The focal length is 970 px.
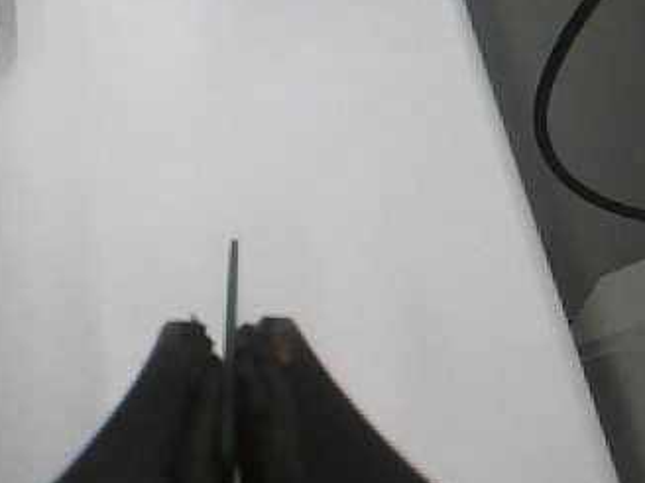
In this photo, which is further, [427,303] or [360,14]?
[360,14]

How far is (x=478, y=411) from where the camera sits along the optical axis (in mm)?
330

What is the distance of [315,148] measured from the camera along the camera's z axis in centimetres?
36.3

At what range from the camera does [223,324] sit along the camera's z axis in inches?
13.02

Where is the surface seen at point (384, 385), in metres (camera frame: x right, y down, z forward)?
(0.020, 0.047, 0.329)

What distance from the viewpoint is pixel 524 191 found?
0.369m

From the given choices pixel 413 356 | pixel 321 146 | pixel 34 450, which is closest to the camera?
pixel 34 450

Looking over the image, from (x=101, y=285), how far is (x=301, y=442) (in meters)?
0.256

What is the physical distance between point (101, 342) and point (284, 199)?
3.28 inches

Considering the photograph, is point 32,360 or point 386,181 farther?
point 386,181

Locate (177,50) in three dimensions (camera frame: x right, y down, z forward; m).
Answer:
(-0.056, -0.075, 0.372)

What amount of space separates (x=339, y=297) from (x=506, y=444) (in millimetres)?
71

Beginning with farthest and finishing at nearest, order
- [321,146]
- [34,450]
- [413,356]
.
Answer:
1. [321,146]
2. [413,356]
3. [34,450]

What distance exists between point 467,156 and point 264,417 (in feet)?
0.944

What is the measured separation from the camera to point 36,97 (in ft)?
1.167

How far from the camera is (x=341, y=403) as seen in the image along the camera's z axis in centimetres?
9.4

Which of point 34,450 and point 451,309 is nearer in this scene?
point 34,450

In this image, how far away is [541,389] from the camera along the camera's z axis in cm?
33.6

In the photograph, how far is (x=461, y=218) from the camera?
1.175ft

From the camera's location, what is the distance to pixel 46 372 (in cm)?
31.6

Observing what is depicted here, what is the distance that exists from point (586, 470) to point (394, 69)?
0.160m

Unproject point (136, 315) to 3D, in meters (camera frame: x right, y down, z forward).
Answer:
(-0.063, 0.025, 0.327)

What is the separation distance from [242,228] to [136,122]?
5.9 centimetres
